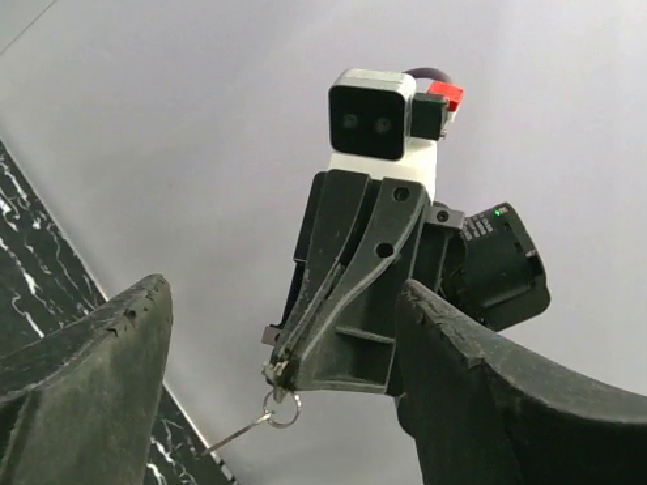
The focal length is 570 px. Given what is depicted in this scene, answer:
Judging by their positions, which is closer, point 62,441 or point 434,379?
point 62,441

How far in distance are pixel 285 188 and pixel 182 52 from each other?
22.7cm

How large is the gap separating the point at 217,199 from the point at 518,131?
39.3 centimetres

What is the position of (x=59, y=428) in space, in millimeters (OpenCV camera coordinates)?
(-35, 25, 74)

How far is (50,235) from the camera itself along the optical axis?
726 mm

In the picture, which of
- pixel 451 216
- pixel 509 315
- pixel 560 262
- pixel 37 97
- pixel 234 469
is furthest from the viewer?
pixel 234 469

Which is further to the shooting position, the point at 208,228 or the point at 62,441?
the point at 208,228

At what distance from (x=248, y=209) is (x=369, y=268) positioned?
0.530m

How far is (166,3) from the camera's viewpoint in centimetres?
72.3

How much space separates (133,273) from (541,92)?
1.932ft

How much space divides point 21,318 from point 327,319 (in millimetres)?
514

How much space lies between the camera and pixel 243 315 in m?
0.792

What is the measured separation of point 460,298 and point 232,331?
510 millimetres

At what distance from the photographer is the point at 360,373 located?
0.839 ft

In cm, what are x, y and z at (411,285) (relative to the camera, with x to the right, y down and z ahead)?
(2.2, 1.1, 14.4)

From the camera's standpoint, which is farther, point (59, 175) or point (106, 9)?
point (59, 175)

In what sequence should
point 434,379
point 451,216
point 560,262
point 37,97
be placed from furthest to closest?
point 37,97 > point 560,262 > point 451,216 > point 434,379

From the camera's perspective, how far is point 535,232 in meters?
0.707

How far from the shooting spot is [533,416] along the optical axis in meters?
0.067

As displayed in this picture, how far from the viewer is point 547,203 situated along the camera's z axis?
2.296 ft

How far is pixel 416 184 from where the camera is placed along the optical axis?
0.271 metres

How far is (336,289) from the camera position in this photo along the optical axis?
23.4 centimetres

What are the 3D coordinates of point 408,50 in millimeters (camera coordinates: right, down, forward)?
(104, -237, 694)
